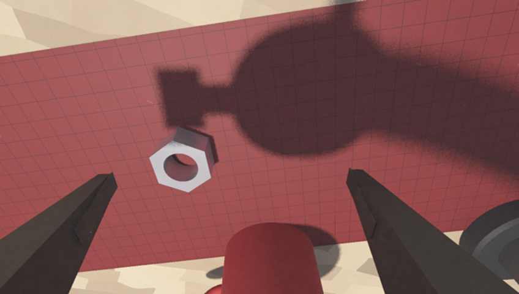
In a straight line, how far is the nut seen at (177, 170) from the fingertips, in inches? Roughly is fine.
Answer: 4
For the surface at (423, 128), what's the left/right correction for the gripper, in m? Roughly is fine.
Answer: 0.14 to the right
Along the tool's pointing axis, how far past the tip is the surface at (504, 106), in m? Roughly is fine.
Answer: 0.08
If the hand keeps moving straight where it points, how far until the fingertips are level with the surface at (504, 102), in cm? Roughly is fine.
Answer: 8
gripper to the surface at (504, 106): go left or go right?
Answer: right
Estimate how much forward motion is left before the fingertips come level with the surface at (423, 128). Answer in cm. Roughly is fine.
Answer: 8
